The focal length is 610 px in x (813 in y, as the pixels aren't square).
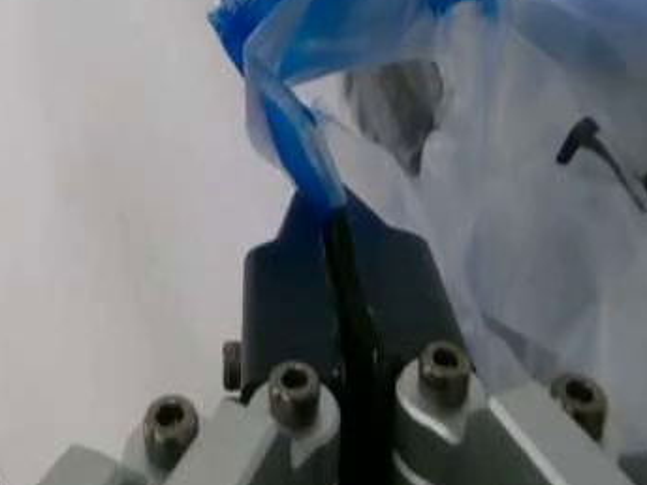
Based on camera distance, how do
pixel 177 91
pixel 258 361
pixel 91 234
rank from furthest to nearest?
pixel 91 234
pixel 177 91
pixel 258 361

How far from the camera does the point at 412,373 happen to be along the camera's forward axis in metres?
0.10

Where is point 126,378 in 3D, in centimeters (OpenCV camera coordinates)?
(-18.8, 9.7, 56.6)

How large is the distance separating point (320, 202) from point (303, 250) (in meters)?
0.01

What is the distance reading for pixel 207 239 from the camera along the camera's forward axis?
0.46 meters

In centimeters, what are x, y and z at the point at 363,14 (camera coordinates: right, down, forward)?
(1.0, -4.3, 15.2)

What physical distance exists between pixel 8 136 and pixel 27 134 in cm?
3.6

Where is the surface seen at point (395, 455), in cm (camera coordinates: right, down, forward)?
(1.1, 2.5, 9.7)

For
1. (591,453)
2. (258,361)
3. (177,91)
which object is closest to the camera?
(591,453)

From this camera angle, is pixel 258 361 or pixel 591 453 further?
pixel 258 361

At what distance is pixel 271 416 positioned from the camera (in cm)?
9.0

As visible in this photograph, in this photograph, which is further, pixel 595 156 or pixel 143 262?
pixel 143 262

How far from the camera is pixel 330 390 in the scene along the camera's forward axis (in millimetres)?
96

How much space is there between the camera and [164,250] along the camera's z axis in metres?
0.49

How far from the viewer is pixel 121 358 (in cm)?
56.1

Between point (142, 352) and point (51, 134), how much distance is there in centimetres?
17.5

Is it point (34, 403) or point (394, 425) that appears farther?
point (34, 403)

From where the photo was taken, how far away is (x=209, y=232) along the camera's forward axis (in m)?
0.45

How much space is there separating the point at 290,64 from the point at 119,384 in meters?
0.49

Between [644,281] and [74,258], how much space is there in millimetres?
485

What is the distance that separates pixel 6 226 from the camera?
2.082ft

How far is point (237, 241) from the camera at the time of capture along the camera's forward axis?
438 mm

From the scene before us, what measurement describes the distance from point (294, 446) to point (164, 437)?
0.02m
